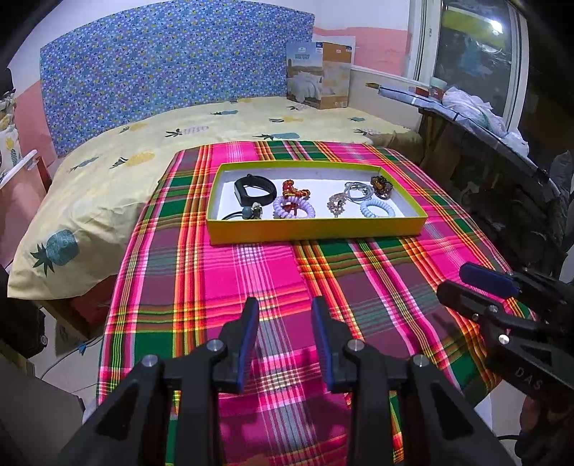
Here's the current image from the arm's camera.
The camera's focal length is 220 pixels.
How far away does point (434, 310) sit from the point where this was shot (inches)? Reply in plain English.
Somewhere near 7.3 inches.
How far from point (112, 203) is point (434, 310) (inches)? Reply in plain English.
Roughly 25.2 inches in a straight line.
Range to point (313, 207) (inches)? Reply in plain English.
Approximately 11.6 inches.
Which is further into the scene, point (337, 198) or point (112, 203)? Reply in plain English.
Point (112, 203) is more distant.
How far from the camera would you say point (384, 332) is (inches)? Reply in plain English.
It's roughly 6.8 inches from the lens.
